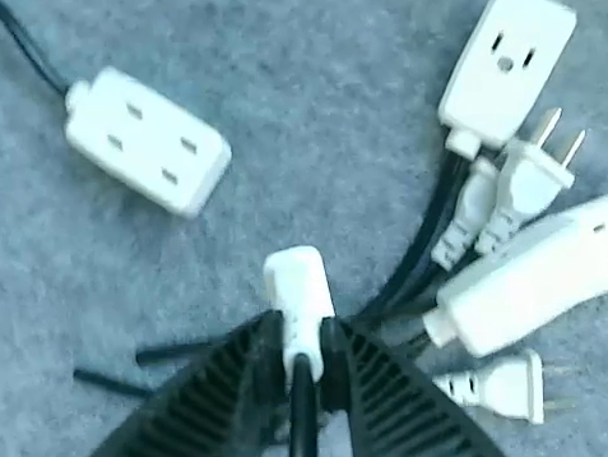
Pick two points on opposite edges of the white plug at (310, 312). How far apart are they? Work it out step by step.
Real span ≈ 1.2 cm
Edge pixels: (283, 319), (333, 307)
Span in the image = √((333 − 283)² + (319 − 307)²) = 51 px
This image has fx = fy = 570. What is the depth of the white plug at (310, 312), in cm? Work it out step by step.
Distance = focal length × real span / span in the image = 570 × 1.2 / 51 = 13.4 cm
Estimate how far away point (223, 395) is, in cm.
9.9
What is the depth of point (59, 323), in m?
0.203
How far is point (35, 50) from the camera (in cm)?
20.5
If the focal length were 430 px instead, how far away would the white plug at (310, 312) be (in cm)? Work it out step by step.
Distance = focal length × real span / span in the image = 430 × 1.2 / 51 = 10.1 cm
